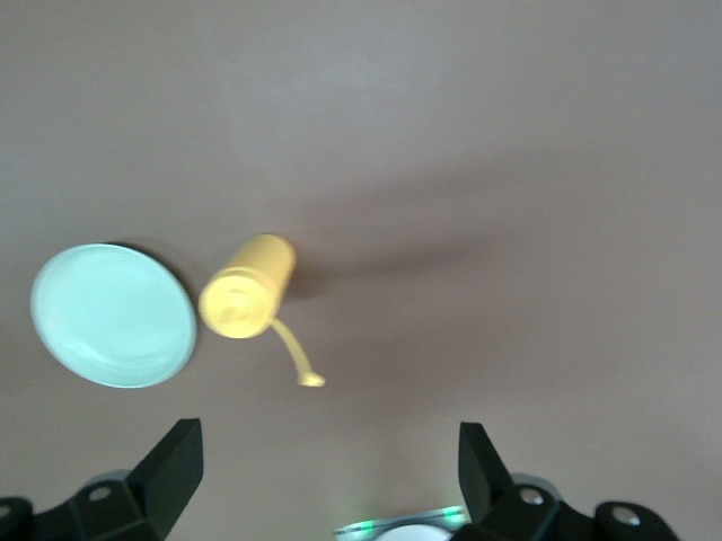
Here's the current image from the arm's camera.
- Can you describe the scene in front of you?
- A light turquoise round object, like a plate or lid, and a yellow cylindrical object with a curved yellow strip beside it are on a plain grey surface. My two black gripper fingers show at the bottom, with part of a shiny object with green highlights between them at the edge of the view. The rest of the surface is empty apart from soft shadows.
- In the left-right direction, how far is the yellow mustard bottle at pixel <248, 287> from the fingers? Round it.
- left: 9 centimeters
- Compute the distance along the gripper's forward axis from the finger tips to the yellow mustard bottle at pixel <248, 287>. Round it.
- 23 centimeters
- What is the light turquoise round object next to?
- It is next to a yellow cylindrical object.
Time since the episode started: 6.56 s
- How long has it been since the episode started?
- It has been 6.56 s since the episode started.
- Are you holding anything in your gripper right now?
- Nothing that I can see.
